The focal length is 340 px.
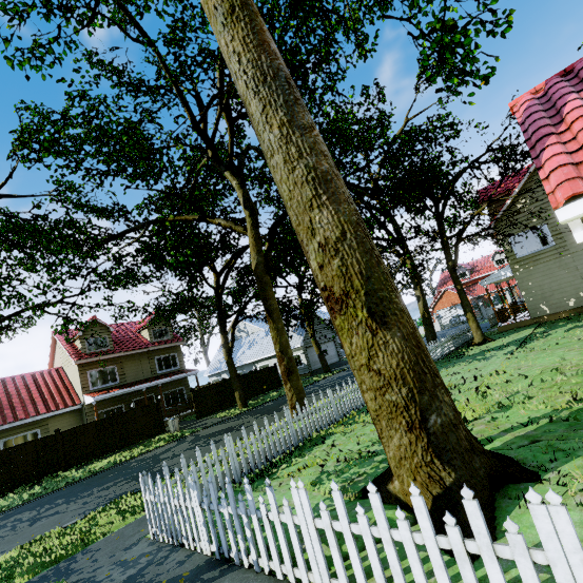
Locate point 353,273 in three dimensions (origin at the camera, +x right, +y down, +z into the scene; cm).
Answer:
(86, -24, 461)

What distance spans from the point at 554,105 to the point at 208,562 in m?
10.3

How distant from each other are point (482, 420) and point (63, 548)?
902 centimetres

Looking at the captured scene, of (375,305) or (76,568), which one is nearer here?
(375,305)

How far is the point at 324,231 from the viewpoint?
4786 mm

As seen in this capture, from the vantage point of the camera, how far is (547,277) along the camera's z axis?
19454 mm

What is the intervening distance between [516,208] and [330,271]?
68.9 feet

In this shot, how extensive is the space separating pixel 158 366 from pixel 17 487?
12410mm

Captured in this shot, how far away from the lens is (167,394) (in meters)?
28.4

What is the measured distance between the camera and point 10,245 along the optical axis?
2109 centimetres

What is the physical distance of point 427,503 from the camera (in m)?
3.85

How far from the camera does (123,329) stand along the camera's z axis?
99.5ft

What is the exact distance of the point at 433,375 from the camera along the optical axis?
4343 mm

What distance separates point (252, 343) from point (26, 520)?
31078mm

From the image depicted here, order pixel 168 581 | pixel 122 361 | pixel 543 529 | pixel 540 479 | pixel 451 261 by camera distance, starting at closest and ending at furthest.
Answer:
pixel 543 529 → pixel 540 479 → pixel 168 581 → pixel 451 261 → pixel 122 361

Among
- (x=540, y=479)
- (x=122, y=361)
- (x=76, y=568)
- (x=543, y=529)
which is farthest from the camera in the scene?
(x=122, y=361)

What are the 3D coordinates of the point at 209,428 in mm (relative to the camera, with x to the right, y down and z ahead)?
(-4621, 7747, 19142)

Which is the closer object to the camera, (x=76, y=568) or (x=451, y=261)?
(x=76, y=568)

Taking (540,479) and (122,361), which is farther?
(122,361)

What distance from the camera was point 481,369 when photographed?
11.5 metres

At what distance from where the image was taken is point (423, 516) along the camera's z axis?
8.84 ft

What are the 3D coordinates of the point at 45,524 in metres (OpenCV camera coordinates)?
(-6.93, 6.59, 9.69)

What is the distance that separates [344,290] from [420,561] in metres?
2.94
